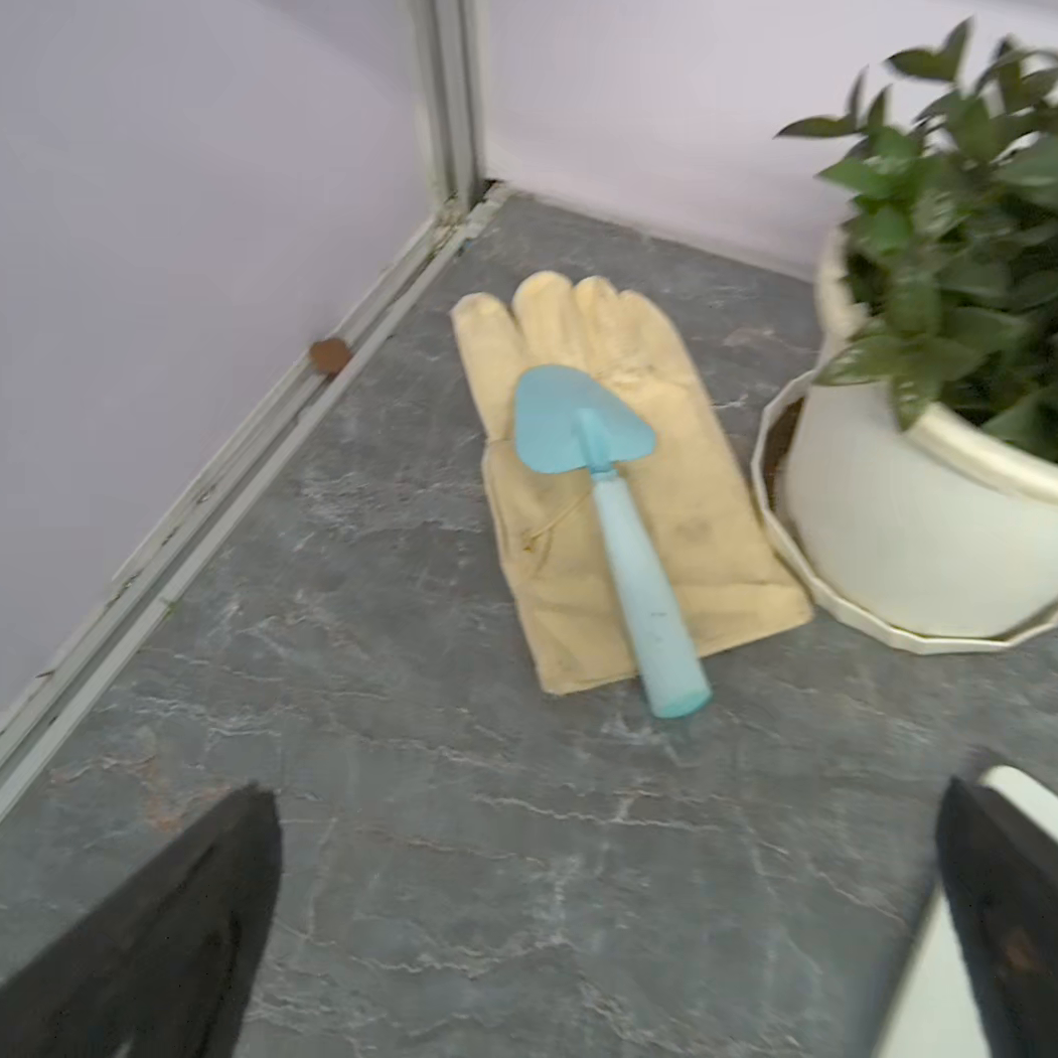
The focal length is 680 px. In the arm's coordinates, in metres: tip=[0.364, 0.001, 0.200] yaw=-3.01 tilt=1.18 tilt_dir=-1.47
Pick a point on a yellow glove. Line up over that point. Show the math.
Yellow glove: pixel (709, 497)
Spot straight below the gripper: (554, 971)
Offset right in the picture ≈ 0.072 m
Offset up in the picture ≈ 0.187 m
Picture right, in the arm's axes = (cos(yaw), sin(yaw)) = (cos(-3.01), sin(-3.01)) = (-0.991, -0.131)
Picture up, in the arm's axes = (-sin(yaw), cos(yaw)) = (0.131, -0.991)
Move = offset right × picture right + offset up × picture up = 0.072 × (-0.991, -0.131) + 0.187 × (0.131, -0.991) = (-0.047, -0.195) m
Goal = tip + move = (0.364, 0.001) + (-0.047, -0.195) = (0.317, -0.194) m
Length of the move = √((-0.047)² + (-0.195)²) = 0.201 m
Already lined up (within 0.02 m)? 0.201 ≥ 0.02, so no
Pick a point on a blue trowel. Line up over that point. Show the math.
Blue trowel: pixel (625, 541)
Spot straight below the gripper: (554, 971)
Offset right in the picture ≈ 0.026 m
Offset up in the picture ≈ 0.148 m
Picture right, in the arm's axes = (cos(yaw), sin(yaw)) = (cos(-3.01), sin(-3.01)) = (-0.991, -0.131)
Picture up, in the arm's axes = (-sin(yaw), cos(yaw)) = (0.131, -0.991)
Move = offset right × picture right + offset up × picture up = 0.026 × (-0.991, -0.131) + 0.148 × (0.131, -0.991) = (-0.006, -0.150) m
Goal = tip + move = (0.364, 0.001) + (-0.006, -0.150) = (0.358, -0.149) m
Length of the move = √((-0.006)² + (-0.150)²) = 0.150 m
Already lined up (within 0.02 m)? 0.150 ≥ 0.02, so no
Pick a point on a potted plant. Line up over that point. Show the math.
Potted plant: pixel (927, 531)
Spot straight below the gripper: (554, 971)
Offset right in the picture ≈ 0.131 m
Offset up in the picture ≈ 0.118 m
Picture right, in the arm's axes = (cos(yaw), sin(yaw)) = (cos(-3.01), sin(-3.01)) = (-0.991, -0.131)
Picture up, in the arm's axes = (-sin(yaw), cos(yaw)) = (0.131, -0.991)
Move = offset right × picture right + offset up × picture up = 0.131 × (-0.991, -0.131) + 0.118 × (0.131, -0.991) = (-0.114, -0.134) m
Goal = tip + move = (0.364, 0.001) + (-0.114, -0.134) = (0.250, -0.133) m
Length of the move = √((-0.114)² + (-0.134)²) = 0.176 m
Already lined up (within 0.02 m)? 0.176 ≥ 0.02, so no
